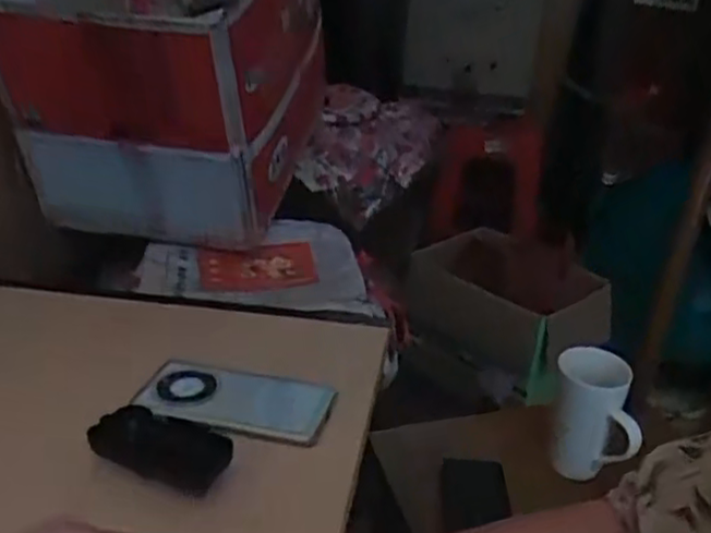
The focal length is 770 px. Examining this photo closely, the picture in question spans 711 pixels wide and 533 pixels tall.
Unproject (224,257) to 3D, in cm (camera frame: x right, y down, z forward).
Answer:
(-21.0, -1.4, 127.5)

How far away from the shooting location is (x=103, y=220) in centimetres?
126.5

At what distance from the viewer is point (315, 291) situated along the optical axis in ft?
4.23

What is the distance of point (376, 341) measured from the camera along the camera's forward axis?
84.9 centimetres

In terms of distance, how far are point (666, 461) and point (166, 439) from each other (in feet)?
1.38

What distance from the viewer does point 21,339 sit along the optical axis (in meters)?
0.85

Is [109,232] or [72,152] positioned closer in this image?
[72,152]

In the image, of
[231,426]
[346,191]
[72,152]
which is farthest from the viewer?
[346,191]

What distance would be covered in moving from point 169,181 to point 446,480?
60.3 cm

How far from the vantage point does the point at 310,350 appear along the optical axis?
0.84 meters

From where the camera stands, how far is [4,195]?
1220 mm

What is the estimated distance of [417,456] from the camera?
889 millimetres

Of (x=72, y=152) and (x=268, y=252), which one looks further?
(x=268, y=252)

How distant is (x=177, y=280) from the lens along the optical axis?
48.95 inches

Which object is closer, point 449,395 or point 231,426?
point 231,426

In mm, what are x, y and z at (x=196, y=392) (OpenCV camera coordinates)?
(-138, 111, 693)

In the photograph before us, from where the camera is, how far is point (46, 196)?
123.2cm

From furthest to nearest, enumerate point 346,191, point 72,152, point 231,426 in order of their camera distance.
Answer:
point 346,191
point 72,152
point 231,426

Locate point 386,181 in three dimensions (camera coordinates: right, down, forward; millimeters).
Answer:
(64, -172, 1560)

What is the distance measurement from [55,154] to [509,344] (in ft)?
3.15

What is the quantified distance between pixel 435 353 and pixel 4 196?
0.83 m

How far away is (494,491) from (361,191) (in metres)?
0.77

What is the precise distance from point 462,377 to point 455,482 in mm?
751
